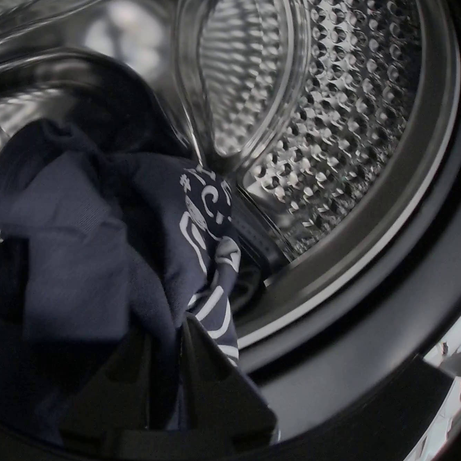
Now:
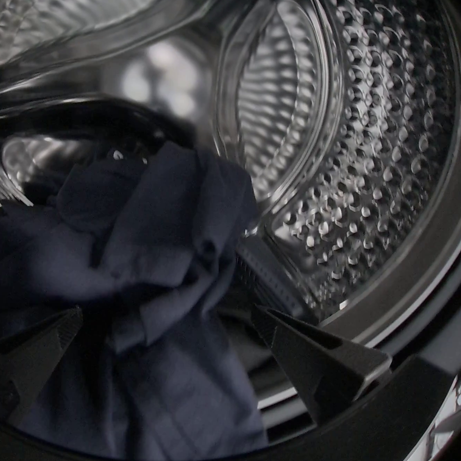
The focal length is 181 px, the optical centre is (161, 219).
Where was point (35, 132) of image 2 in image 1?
[1, 96]
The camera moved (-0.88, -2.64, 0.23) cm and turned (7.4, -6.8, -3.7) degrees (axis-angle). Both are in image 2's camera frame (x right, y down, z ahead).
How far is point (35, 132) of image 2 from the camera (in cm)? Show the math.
Same point in image 1: (1, 96)
Lens distortion: too large to triangulate
Depth ≈ 16.5 cm
